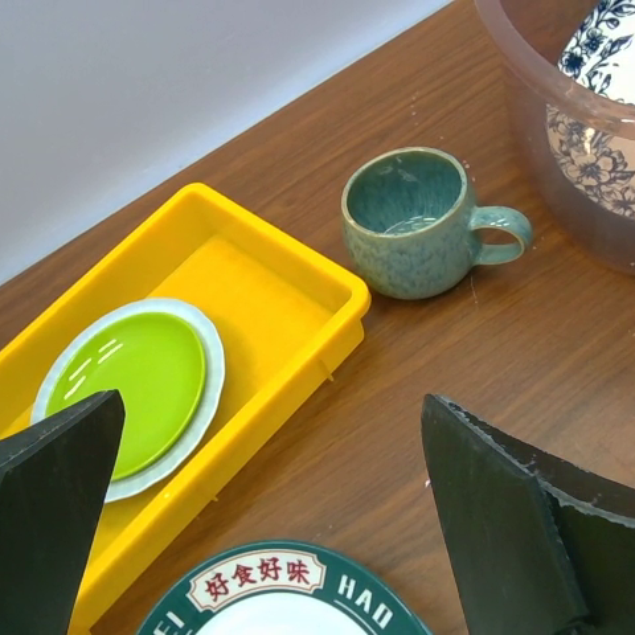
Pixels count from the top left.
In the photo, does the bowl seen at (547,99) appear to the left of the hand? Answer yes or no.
No
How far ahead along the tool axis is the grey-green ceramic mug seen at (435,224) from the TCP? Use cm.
20.0
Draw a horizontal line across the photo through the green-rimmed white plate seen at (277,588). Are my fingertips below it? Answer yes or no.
No
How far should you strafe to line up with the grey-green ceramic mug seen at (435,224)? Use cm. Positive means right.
+10.3
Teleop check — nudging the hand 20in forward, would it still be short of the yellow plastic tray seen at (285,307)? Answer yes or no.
No
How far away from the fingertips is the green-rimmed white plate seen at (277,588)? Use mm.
211
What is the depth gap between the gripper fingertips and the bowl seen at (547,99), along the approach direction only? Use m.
0.203
